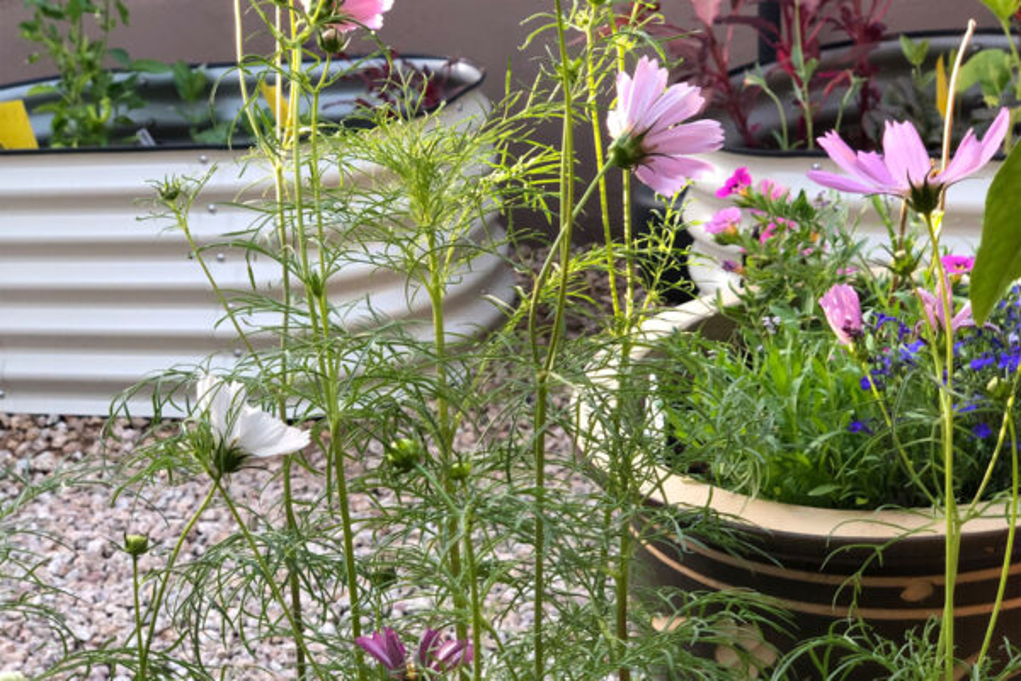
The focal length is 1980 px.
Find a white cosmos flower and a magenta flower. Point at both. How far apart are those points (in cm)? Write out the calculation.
White cosmos flower: pixel (245, 421), depth ≈ 80.9 cm
Magenta flower: pixel (907, 164), depth ≈ 81.8 cm
Offset in the image plane ≈ 29.2 cm
Depth offset = 81.8 − 80.9 = 0.9 cm
Distance = √(offset in the image plane² + depth offset²) = √(29.2² + 0.9²) = 29.2 cm
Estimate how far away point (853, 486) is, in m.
1.161
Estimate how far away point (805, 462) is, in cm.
115.7
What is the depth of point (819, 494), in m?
1.144
